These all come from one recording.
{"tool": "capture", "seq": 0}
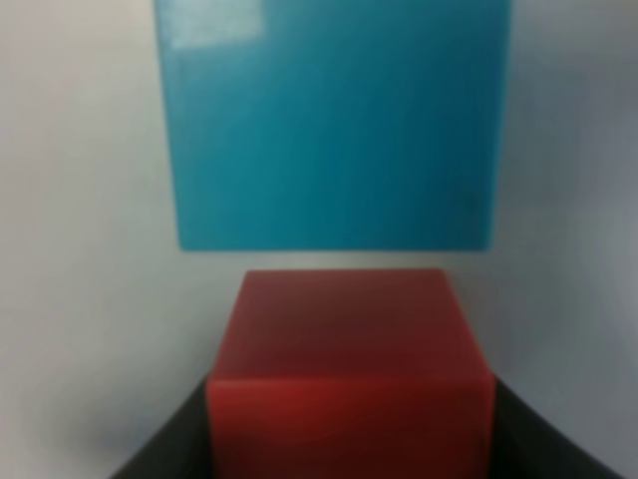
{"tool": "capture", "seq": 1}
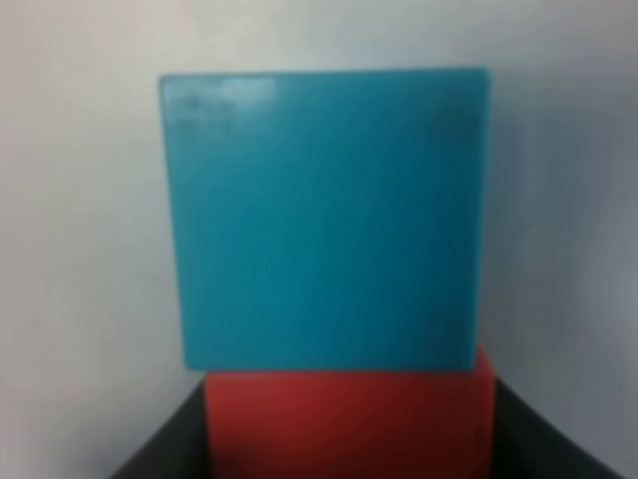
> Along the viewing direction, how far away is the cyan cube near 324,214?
91 millimetres
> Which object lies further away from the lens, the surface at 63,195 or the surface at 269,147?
the surface at 63,195
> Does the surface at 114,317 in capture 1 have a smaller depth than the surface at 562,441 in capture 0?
no
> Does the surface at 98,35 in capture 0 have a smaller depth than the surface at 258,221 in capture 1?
no
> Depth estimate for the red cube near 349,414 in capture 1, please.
101 millimetres
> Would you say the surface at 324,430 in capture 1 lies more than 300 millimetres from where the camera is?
no
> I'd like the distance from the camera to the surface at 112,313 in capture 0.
137 millimetres
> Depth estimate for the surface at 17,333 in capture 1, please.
138 millimetres
